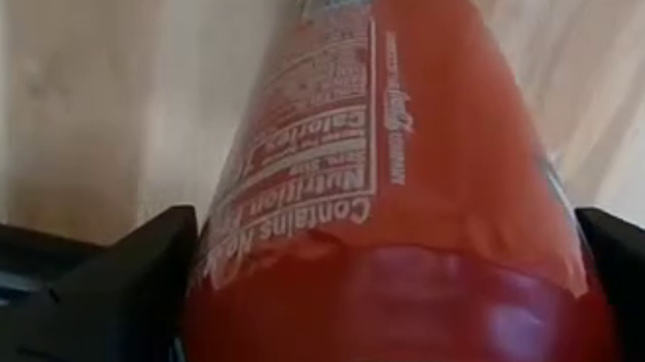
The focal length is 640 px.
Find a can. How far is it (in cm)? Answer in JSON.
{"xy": [398, 351], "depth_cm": 6.5}
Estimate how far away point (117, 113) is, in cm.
19.4
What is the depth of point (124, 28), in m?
0.18
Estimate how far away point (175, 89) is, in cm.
18.8
